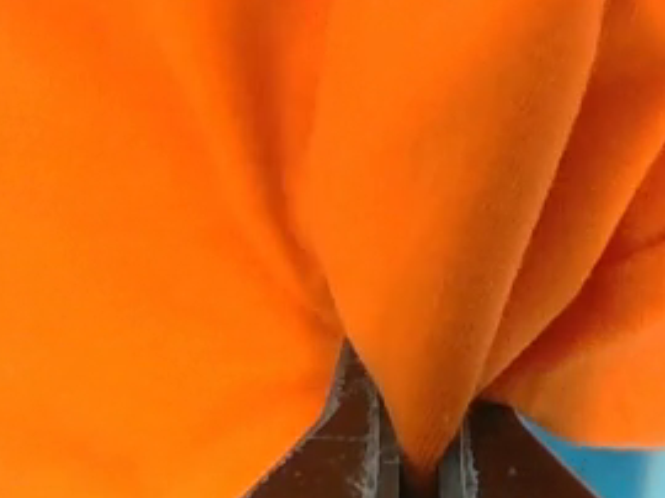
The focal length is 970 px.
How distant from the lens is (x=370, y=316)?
11.8 cm

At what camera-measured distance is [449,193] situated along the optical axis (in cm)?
11.6

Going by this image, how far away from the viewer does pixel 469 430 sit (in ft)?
0.345

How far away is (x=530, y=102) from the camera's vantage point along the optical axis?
0.378 feet

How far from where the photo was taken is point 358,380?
122 millimetres

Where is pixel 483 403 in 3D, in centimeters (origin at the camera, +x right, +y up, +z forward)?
(1.9, -1.9, 11.7)

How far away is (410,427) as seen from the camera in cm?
10.5

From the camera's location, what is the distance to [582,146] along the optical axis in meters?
0.127

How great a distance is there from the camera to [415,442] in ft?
0.335

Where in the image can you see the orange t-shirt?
(99, 57)
